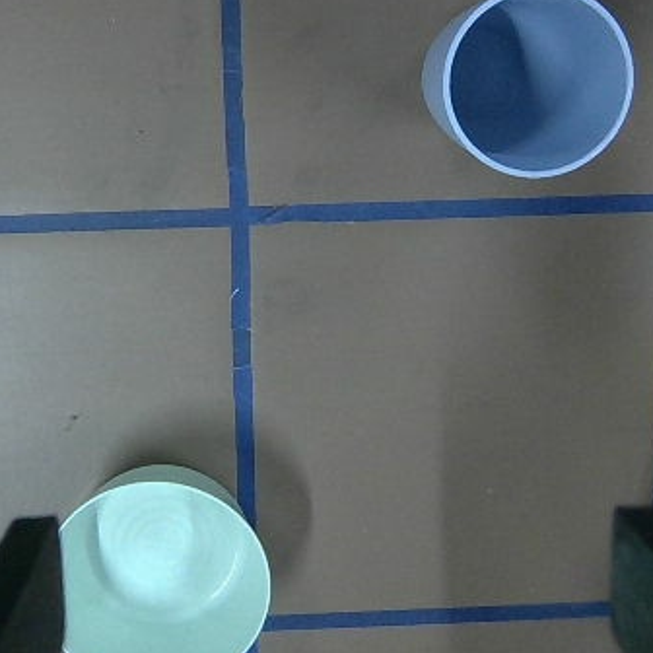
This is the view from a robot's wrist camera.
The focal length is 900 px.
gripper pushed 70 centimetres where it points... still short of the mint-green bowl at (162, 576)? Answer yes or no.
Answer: No
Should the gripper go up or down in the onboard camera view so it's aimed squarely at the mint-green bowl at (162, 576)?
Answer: Down
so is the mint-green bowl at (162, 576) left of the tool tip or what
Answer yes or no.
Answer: Yes
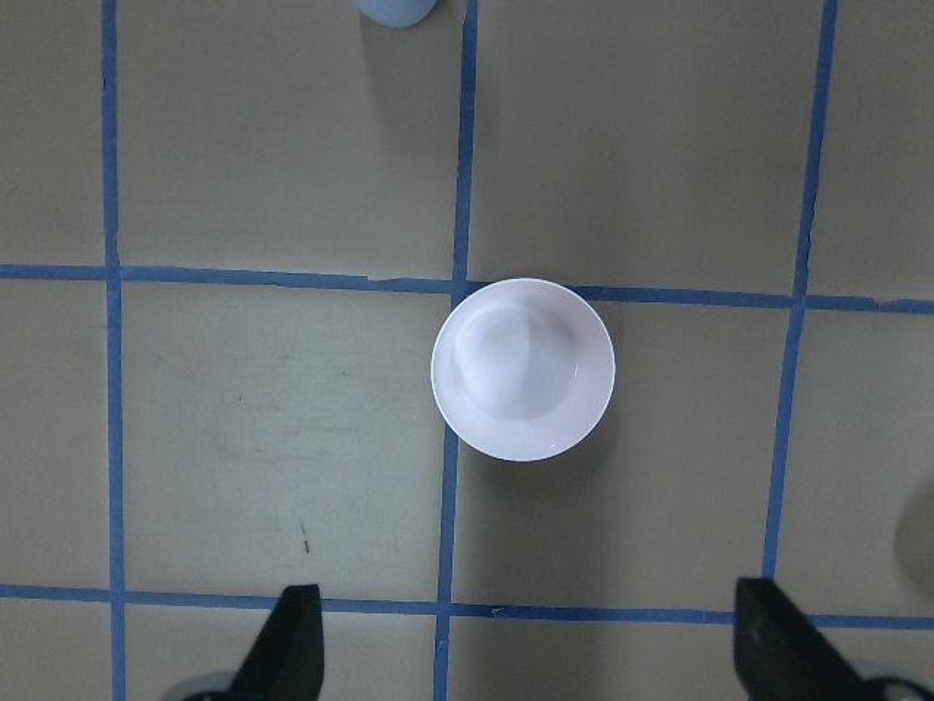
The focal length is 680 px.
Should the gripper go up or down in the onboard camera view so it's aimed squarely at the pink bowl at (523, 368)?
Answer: Up
